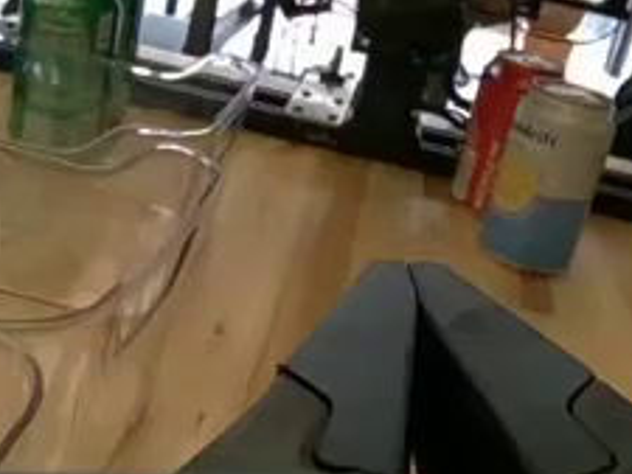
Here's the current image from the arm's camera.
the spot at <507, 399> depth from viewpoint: 7.2 cm.
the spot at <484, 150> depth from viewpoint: 57.6 cm.
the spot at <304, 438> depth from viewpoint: 6.6 cm.
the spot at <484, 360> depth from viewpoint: 7.9 cm.
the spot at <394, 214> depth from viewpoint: 55.1 cm.
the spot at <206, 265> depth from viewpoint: 45.7 cm.
